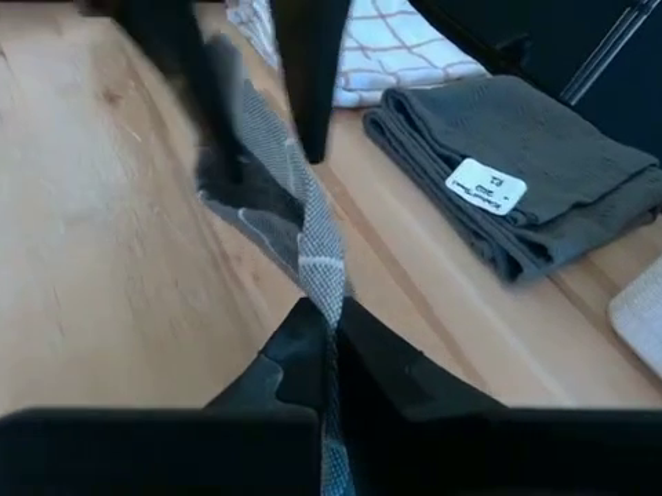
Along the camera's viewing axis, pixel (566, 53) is 1.415 m out.
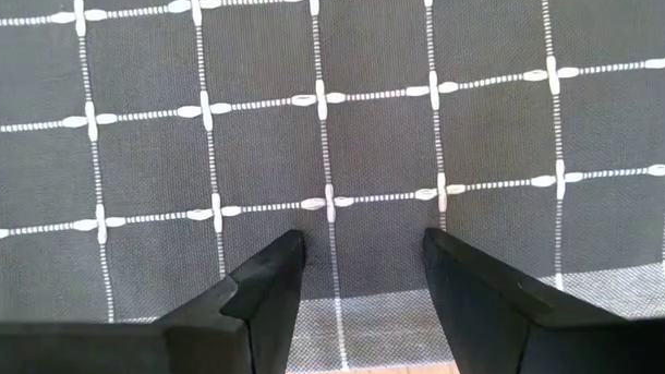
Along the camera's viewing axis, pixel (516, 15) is 0.103 m out.
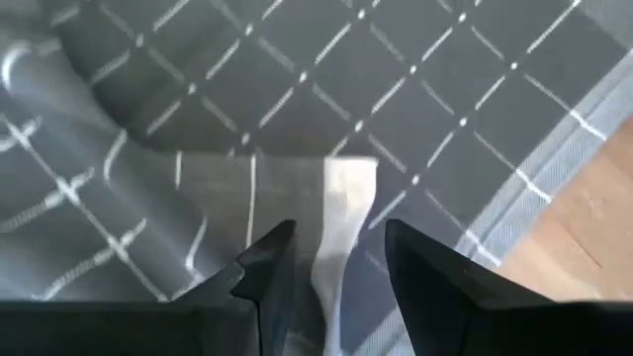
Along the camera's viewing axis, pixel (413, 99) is 0.135 m out.
